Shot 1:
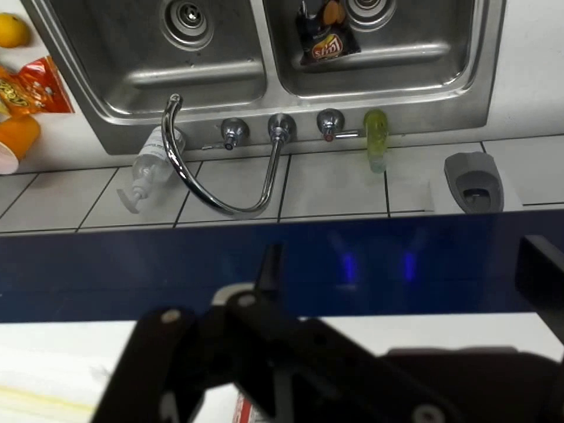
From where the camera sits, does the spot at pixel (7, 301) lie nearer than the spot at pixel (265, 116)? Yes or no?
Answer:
Yes
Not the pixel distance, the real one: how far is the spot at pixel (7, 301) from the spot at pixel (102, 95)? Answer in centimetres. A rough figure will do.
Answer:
75
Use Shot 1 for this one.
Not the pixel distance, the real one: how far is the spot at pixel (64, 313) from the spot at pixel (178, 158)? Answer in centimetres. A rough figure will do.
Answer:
37
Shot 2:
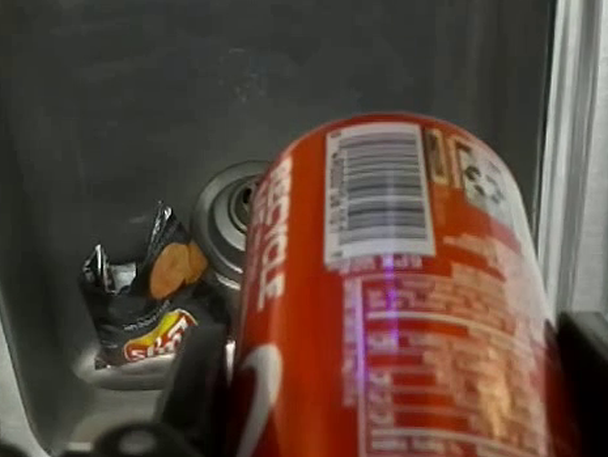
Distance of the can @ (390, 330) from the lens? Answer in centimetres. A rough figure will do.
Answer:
14
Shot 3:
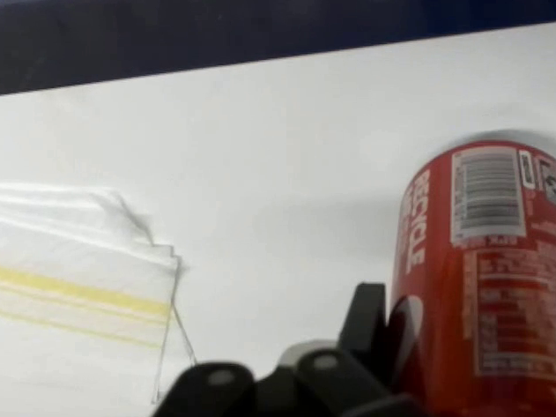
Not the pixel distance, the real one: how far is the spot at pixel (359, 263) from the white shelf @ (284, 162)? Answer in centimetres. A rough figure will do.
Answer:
6
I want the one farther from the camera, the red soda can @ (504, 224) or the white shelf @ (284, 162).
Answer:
white shelf
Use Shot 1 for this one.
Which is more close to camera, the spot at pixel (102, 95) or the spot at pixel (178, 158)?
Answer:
spot at pixel (178, 158)
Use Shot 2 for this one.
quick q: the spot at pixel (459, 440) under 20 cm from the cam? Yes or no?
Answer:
Yes
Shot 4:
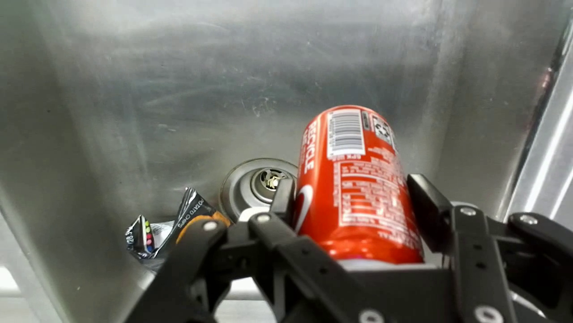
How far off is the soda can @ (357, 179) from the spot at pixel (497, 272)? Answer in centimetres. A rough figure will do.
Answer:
6
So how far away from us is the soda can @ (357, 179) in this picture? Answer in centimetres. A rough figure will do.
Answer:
14
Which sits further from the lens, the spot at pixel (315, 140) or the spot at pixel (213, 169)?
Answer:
spot at pixel (213, 169)
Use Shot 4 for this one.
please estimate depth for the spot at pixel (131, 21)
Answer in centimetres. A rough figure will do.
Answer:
28
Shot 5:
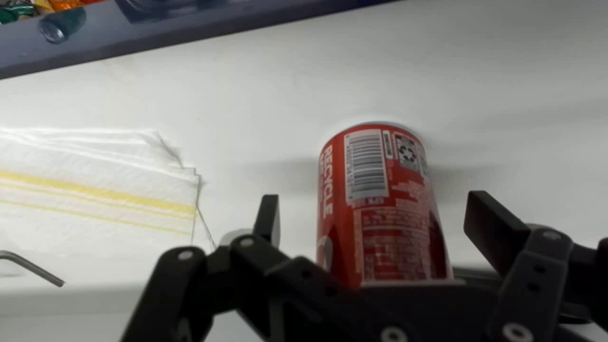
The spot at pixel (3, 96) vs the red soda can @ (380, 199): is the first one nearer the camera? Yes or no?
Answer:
No
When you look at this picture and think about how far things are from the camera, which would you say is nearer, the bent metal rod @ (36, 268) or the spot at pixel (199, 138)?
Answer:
spot at pixel (199, 138)
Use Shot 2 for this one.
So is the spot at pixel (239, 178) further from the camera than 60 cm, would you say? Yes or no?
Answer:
Yes
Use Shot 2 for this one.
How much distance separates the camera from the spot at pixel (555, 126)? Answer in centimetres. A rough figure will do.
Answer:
59
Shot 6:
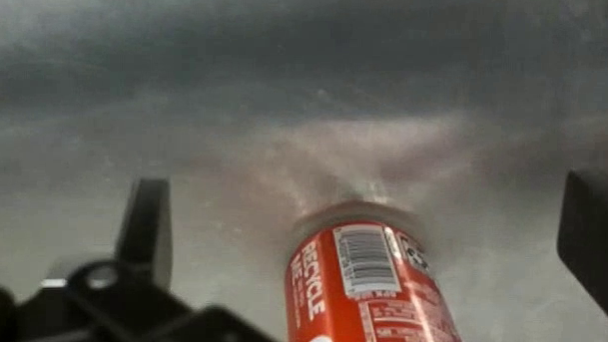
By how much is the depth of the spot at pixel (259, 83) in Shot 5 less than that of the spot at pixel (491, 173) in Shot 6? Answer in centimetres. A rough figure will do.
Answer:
12
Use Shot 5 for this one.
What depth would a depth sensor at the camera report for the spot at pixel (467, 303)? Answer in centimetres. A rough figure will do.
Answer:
9
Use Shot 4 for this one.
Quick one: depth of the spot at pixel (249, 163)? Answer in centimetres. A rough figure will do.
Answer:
36
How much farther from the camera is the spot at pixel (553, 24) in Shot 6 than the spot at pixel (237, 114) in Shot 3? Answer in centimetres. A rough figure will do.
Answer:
5
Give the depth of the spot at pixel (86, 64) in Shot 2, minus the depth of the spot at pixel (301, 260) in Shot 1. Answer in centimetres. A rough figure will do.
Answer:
42
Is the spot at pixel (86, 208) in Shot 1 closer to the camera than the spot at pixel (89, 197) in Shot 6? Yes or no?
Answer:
No
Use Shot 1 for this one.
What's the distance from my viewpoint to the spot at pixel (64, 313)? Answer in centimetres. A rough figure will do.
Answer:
26
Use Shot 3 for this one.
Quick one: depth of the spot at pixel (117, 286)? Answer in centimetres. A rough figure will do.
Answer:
28
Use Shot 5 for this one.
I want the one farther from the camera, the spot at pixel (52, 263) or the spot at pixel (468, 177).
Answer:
spot at pixel (52, 263)
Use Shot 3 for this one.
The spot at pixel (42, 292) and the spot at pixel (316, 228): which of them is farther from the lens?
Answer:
spot at pixel (42, 292)
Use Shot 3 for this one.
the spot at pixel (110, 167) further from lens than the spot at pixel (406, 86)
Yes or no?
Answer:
Yes
